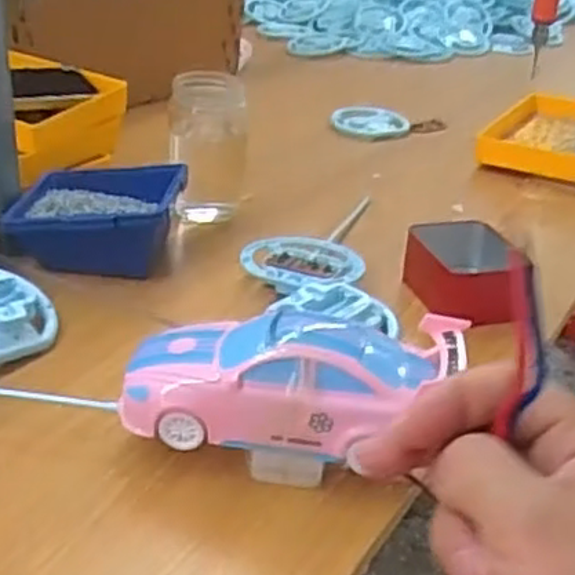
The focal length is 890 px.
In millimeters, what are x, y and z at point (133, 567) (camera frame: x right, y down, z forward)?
(-85, 154, 493)

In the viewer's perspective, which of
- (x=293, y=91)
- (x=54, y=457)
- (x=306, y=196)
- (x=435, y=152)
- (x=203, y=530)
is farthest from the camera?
(x=293, y=91)

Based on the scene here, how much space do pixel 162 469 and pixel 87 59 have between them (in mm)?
717

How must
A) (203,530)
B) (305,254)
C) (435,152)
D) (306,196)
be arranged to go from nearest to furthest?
(203,530) → (305,254) → (306,196) → (435,152)

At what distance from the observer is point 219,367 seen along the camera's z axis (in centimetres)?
52.7

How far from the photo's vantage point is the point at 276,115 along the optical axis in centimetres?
118.4

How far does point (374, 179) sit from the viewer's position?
3.328 ft

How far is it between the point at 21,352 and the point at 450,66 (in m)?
1.048

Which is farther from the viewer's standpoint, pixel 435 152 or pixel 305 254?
pixel 435 152

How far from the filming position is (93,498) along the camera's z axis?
0.538 metres

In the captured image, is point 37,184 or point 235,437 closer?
point 235,437

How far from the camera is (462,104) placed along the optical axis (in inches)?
50.07

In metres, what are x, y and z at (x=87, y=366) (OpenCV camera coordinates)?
(-0.146, 0.057, 0.651)

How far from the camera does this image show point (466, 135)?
113.7 cm

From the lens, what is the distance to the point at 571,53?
184.0 cm

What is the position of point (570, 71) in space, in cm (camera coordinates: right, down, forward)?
(58.9, -45.2, 185.8)

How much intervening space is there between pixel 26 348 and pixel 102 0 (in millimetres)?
606

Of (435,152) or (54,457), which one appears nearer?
(54,457)

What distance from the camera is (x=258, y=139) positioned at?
3.582ft

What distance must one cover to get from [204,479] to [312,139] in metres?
0.644

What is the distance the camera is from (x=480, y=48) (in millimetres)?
1567

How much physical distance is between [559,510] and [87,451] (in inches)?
15.73

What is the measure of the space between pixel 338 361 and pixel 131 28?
30.84 inches
